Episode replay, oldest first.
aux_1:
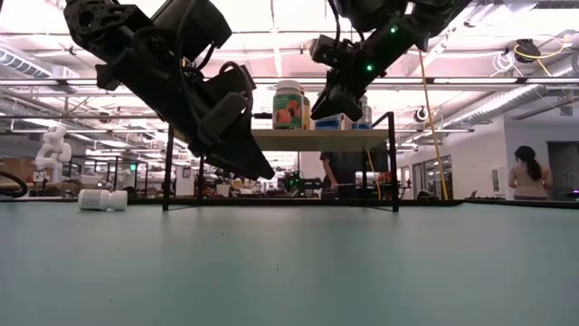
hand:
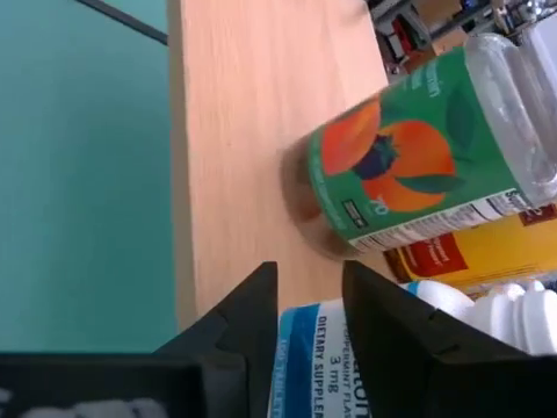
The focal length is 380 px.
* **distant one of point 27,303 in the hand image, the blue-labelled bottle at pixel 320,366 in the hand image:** point 27,303 in the hand image
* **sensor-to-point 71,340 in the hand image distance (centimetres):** 21.5
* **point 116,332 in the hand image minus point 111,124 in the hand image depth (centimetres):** -4.5
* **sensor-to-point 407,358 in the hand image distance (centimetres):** 6.6
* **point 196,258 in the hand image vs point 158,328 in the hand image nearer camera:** point 196,258 in the hand image
